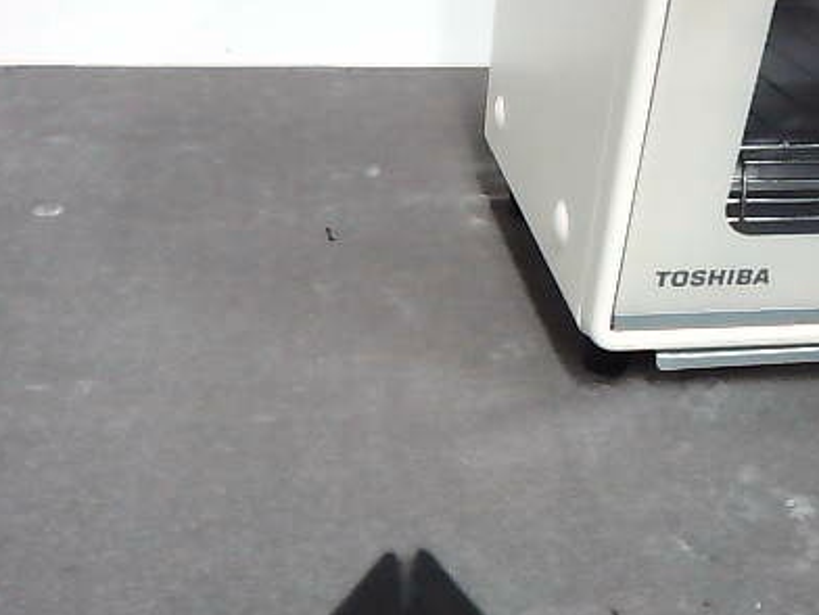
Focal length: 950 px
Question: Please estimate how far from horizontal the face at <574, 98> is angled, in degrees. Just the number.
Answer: 90

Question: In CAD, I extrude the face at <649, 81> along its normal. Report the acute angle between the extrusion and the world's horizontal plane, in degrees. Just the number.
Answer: 2

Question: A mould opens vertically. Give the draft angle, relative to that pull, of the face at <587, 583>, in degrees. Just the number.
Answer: 90

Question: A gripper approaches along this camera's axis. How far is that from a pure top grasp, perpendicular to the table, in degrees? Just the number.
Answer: 59

